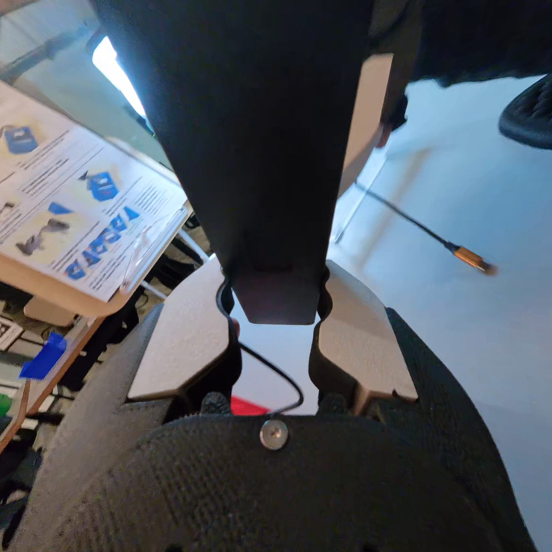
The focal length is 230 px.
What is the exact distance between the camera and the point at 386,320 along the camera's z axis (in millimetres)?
85

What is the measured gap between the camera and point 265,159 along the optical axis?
0.060 m

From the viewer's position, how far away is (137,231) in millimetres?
467

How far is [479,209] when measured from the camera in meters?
0.251

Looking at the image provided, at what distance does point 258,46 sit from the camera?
0.139ft

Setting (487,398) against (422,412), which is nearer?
(422,412)

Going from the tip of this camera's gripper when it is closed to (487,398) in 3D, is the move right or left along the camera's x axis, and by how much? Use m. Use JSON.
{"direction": "right", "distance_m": 0.154}

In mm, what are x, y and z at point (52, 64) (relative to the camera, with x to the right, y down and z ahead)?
(-3392, -3209, 3514)

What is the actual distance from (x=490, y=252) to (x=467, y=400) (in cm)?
23.0

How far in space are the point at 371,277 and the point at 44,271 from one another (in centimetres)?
52.3

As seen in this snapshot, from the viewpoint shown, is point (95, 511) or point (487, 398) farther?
point (487, 398)

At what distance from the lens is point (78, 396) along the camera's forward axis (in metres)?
0.060

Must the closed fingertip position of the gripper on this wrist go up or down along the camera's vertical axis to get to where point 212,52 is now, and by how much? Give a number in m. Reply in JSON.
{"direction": "up", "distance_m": 0.033}

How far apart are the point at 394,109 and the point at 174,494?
0.204 metres

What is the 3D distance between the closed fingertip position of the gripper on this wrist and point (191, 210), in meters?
0.446

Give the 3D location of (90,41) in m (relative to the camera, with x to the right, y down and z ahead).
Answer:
(-0.319, -0.403, 0.398)

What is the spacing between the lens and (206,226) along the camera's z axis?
0.264ft

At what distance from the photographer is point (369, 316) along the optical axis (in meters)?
0.086

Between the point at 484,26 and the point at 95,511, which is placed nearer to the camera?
the point at 95,511

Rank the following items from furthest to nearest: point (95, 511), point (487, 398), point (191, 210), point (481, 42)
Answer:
1. point (191, 210)
2. point (481, 42)
3. point (487, 398)
4. point (95, 511)

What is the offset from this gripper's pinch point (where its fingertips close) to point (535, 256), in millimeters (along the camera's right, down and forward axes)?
(221, -7, 52)

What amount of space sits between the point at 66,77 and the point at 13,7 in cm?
74.1

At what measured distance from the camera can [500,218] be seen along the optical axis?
9.14 inches

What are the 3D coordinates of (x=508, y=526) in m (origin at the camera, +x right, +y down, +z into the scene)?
(0.042, 0.045, 0.041)

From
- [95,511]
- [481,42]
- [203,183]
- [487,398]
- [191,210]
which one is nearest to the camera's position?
[95,511]

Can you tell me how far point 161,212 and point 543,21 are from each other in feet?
1.818

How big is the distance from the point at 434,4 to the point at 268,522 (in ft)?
1.031
